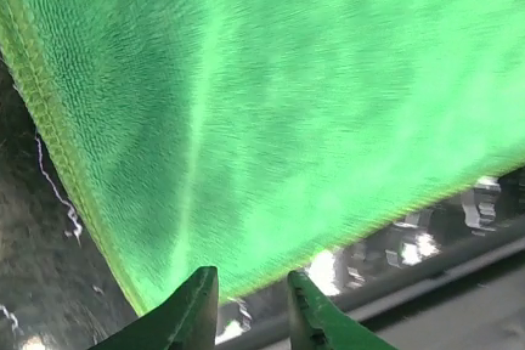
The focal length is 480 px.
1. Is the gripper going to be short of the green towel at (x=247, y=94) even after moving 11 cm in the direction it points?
nope
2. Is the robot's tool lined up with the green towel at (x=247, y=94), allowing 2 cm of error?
nope
